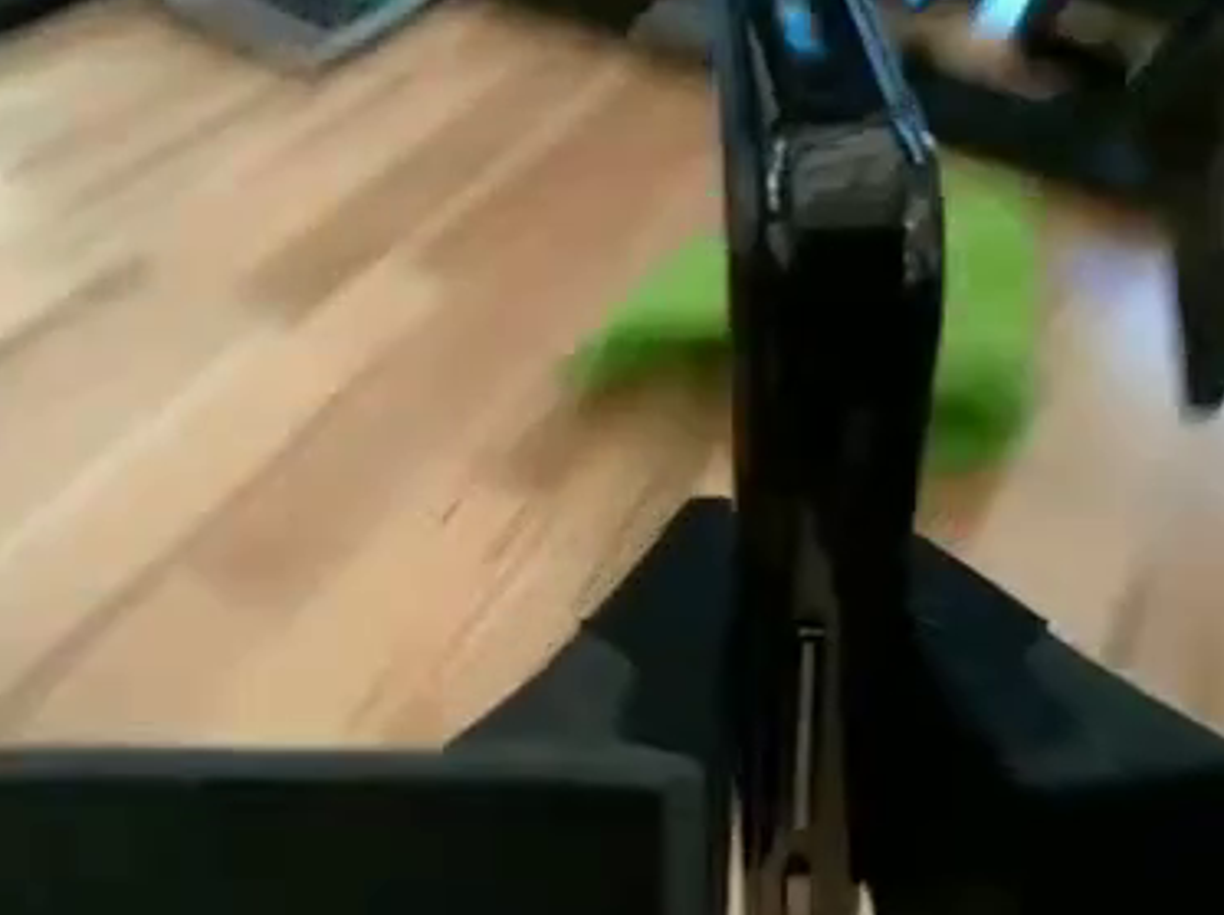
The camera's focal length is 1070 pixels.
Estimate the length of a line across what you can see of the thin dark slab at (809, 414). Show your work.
True span ≈ 1.3 cm
Endpoints: (732, 416), (929, 411)
Span in the image = √((929 − 732)² + (416 − 411)²) = 197 px
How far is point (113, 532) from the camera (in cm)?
34.2
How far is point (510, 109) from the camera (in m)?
0.554
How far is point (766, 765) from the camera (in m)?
0.081
